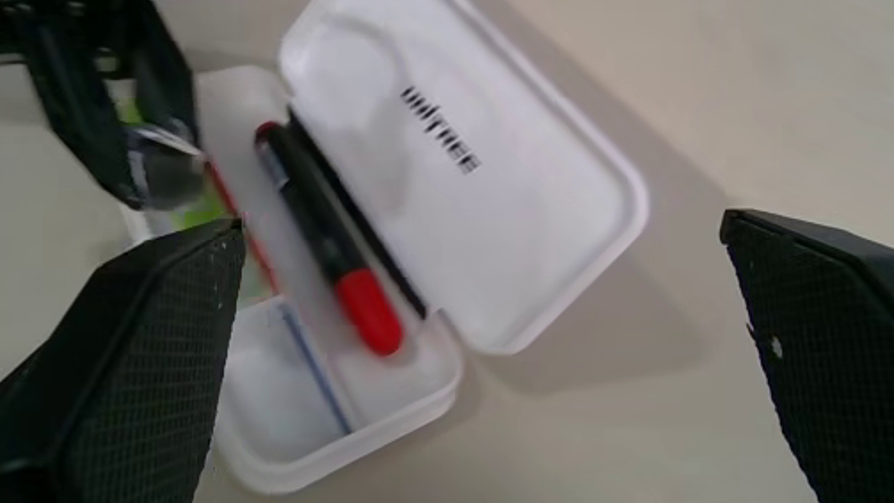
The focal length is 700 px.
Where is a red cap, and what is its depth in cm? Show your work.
Location: (359, 294)
Opposite edges: (348, 273), (392, 353)
Span in pixels = √((392 - 348)² + (353 - 273)²) = 91 px
Actual span ≈ 3.5 cm
Distance = focal length × actual span / span in pixels = 700 × 3.5 / 91 = 26.9 cm
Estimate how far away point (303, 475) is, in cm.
23.3
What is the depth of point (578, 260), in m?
0.240
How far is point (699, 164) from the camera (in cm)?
40.3
